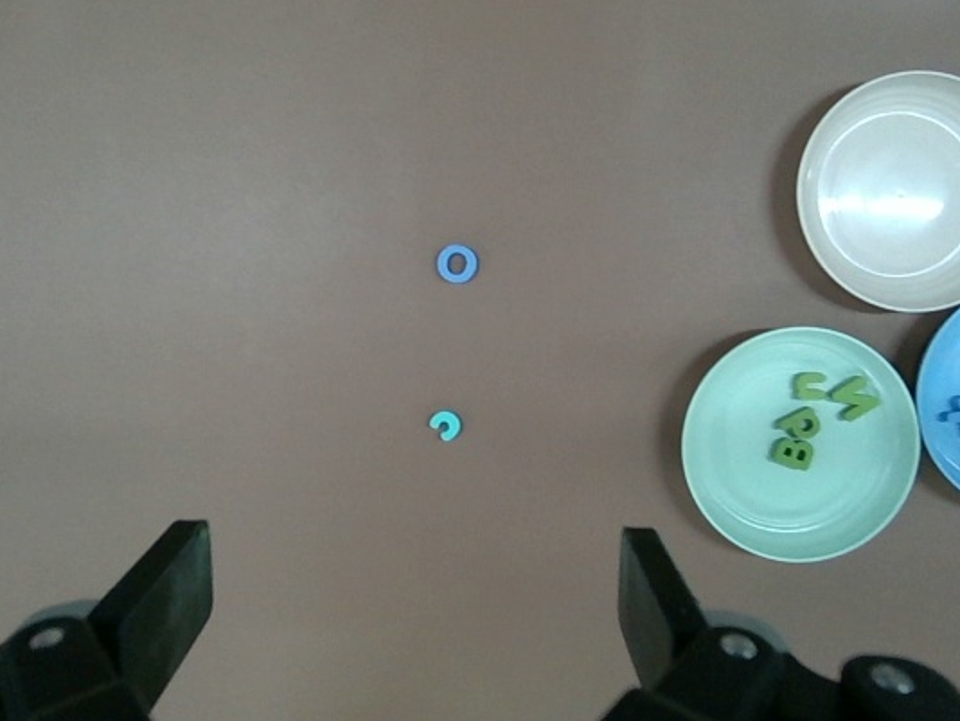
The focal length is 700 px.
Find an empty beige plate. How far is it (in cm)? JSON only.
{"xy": [917, 272], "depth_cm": 59.0}
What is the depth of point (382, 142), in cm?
59.7
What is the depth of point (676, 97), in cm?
59.3
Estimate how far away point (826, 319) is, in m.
0.60
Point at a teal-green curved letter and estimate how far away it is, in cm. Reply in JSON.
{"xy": [446, 427], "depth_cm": 59.8}
